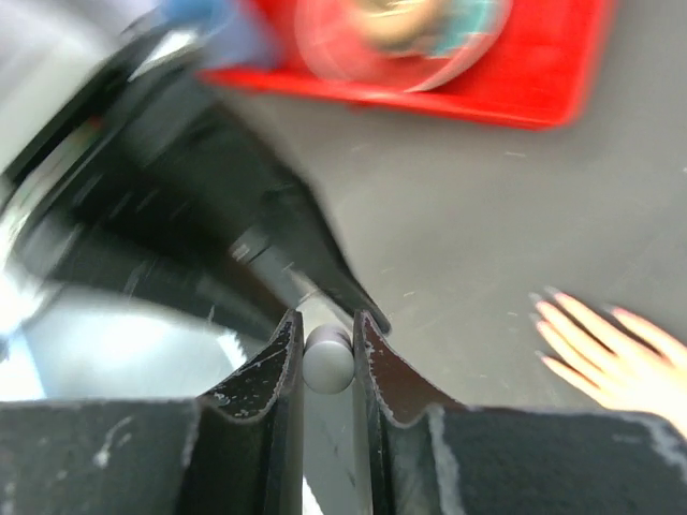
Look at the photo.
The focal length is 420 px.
Judge whether the surface at (375,383) lies more than 7 in away from the camera. Reply YES or NO.
=> NO
Assess if the surface at (580,46) is at a larger distance from the camera than the surface at (261,334). Reply YES or NO.
=> YES
depth of the surface at (544,58) relative to the surface at (668,377), how much more
=> 2.8 in
For this image, is the surface at (400,269) less than 26 in away from the camera? Reply YES or NO.
=> YES
How far would I have to move to get from the surface at (261,334) to the surface at (375,383) in a straight line?
=> 3.2 in
